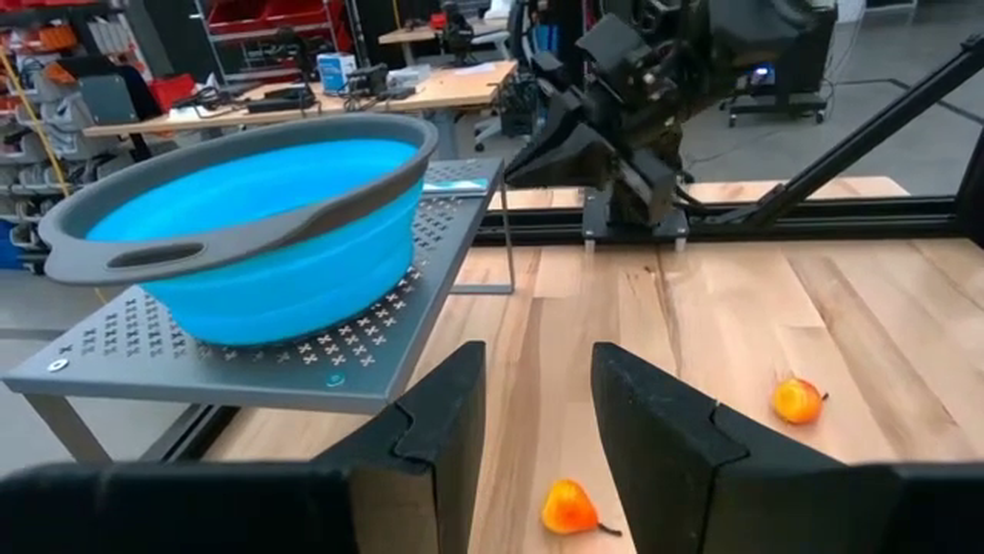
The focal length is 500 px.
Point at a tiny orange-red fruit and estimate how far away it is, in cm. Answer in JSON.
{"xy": [797, 399], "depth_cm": 36.1}
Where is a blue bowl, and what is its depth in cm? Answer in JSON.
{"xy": [254, 223], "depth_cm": 19.3}
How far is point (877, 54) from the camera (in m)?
3.879
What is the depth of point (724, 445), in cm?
6.2
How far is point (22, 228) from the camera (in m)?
2.678
